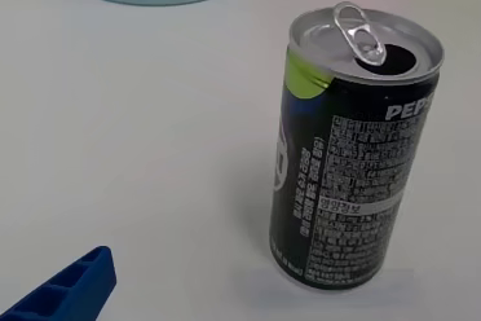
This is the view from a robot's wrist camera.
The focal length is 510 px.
Taking its longest dimension, the can measures about 0.113 metres.
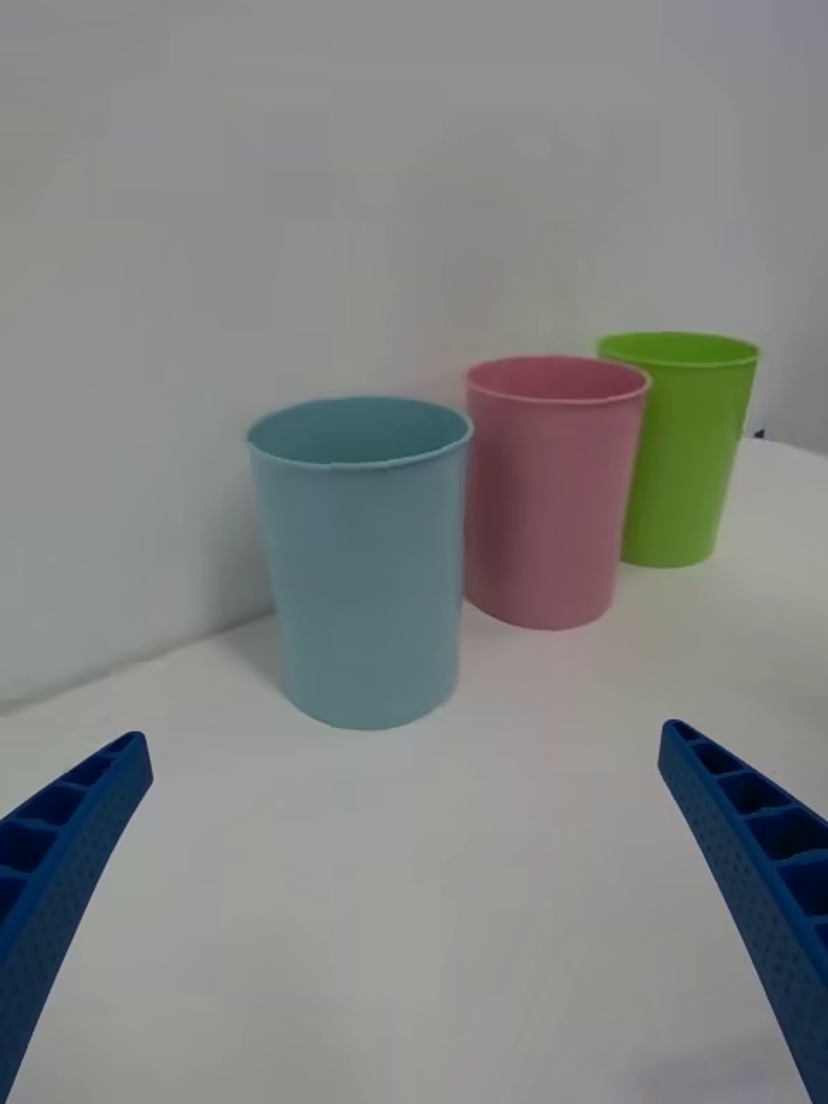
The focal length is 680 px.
Taking its longest dimension, the light blue bin measures about 0.268 metres.
